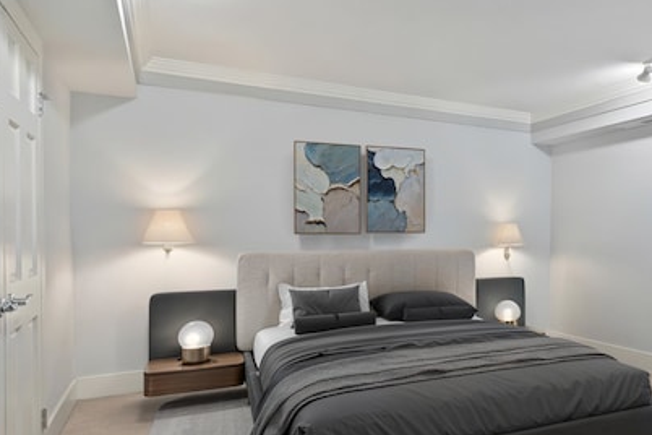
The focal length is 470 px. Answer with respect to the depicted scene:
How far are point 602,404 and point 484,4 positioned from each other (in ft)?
7.74

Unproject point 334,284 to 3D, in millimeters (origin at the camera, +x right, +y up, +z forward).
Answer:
(106, -611, 4226)

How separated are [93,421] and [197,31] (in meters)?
2.74

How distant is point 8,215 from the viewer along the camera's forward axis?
2.32m

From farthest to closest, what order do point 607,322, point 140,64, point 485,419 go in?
1. point 607,322
2. point 140,64
3. point 485,419

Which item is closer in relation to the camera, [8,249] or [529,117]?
[8,249]

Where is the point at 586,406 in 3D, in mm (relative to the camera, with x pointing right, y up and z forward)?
(1362, -989, 2240)

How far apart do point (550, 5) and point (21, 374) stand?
3.45m

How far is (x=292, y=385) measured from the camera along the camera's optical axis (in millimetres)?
2333

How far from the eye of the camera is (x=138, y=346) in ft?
13.1

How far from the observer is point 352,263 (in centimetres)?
430

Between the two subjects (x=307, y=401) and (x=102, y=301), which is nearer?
(x=307, y=401)

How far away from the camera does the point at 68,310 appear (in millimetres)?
3748

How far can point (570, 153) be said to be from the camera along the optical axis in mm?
4982

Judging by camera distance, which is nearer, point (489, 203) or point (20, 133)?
point (20, 133)

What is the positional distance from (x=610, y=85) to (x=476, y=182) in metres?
1.60

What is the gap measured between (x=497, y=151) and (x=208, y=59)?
3.11 meters

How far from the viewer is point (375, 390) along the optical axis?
2.17 metres

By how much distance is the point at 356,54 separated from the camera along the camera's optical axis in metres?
3.55

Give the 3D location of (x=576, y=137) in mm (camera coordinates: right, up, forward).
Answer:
(2727, 873, 4715)

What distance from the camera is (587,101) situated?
4332 millimetres

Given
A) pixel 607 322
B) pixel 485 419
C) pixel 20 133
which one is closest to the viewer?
pixel 485 419

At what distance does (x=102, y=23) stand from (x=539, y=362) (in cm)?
302
